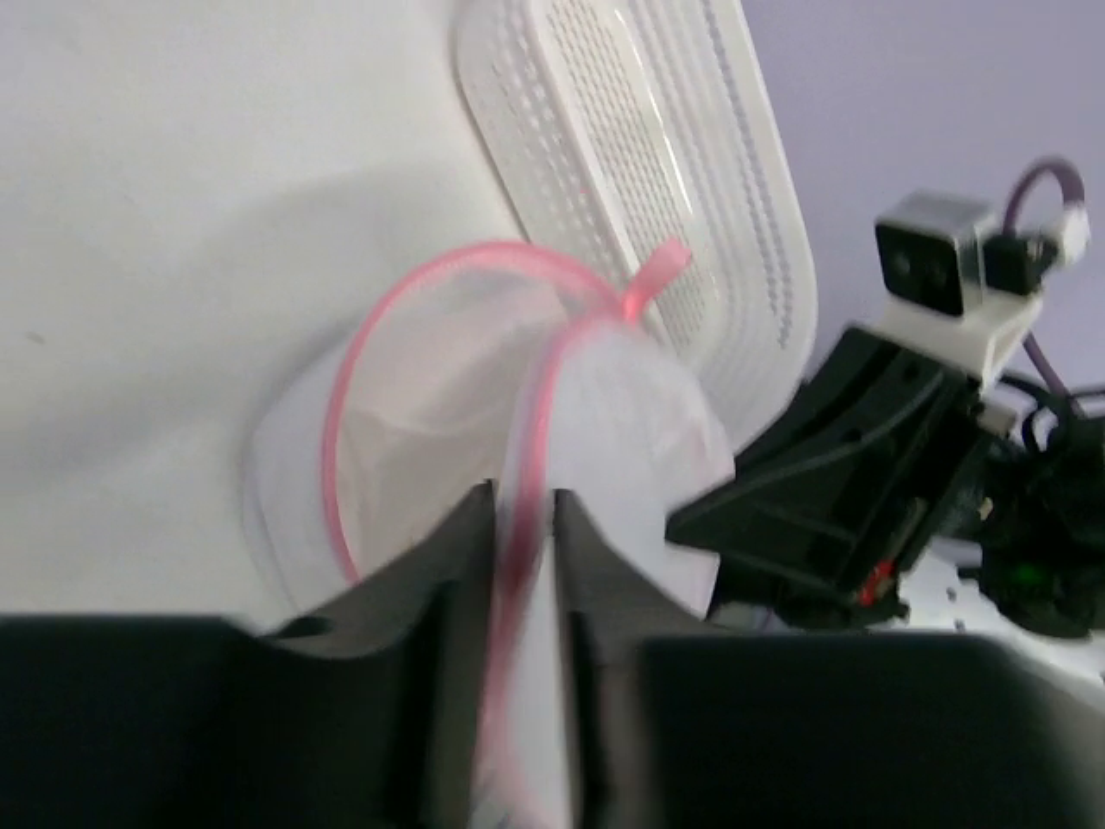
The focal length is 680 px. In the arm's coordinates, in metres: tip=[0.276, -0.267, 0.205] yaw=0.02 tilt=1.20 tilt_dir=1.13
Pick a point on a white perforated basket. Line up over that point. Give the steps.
White perforated basket: pixel (624, 116)
Spot straight below the gripper: (517, 499)
Gap right in the picture ≈ 0.283 m
Gap up in the picture ≈ 0.283 m
Picture right, in the arm's axes = (cos(yaw), sin(yaw)) = (cos(0.02), sin(0.02)) = (1.000, 0.020)
Picture up, in the arm's axes = (-sin(yaw), cos(yaw)) = (-0.020, 1.000)
Move = gap right · picture right + gap up · picture up = 0.283 · (1.000, 0.020) + 0.283 · (-0.020, 1.000) = (0.277, 0.289) m
Target = tip + move = (0.276, -0.267) + (0.277, 0.289) = (0.553, 0.022) m
Distance to move = √(0.277² + 0.289²) = 0.400 m
Already lined up (within 0.02 m)? 0.400 ≥ 0.02, so no
